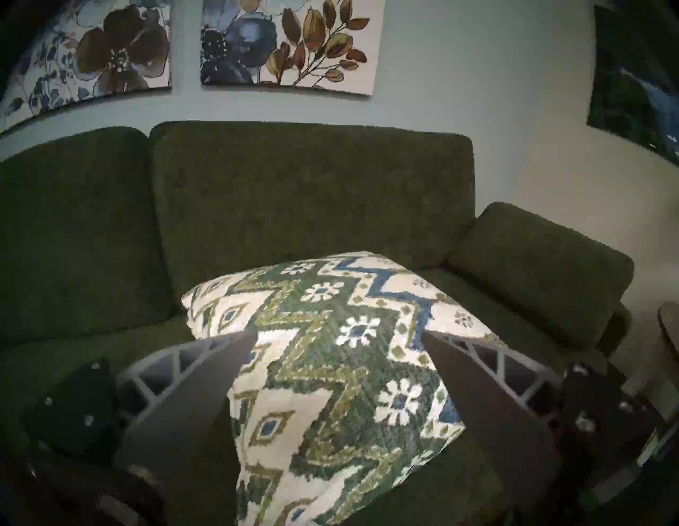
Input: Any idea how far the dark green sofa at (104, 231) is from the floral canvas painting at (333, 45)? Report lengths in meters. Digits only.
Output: 0.890
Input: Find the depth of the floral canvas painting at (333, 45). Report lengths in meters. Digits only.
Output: 0.787
